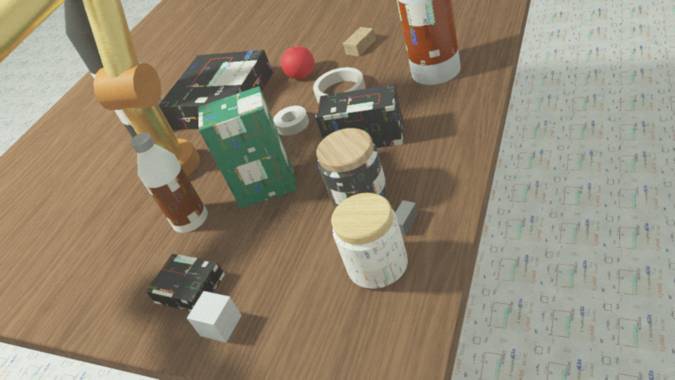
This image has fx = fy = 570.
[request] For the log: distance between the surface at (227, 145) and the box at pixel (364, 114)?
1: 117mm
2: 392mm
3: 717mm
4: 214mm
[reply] 4
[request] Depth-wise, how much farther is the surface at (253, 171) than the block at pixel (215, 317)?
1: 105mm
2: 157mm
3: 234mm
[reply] 2
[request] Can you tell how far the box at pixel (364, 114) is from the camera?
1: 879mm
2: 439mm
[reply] 1
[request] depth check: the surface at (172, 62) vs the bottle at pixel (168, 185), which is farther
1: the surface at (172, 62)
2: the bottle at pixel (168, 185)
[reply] 1
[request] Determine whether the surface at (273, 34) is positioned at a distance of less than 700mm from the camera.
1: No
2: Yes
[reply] 1
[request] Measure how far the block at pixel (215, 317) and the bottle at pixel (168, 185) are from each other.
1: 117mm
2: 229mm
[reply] 2
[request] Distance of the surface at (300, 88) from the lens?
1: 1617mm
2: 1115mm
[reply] 2
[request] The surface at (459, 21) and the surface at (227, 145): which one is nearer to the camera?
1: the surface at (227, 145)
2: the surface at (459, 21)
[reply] 1
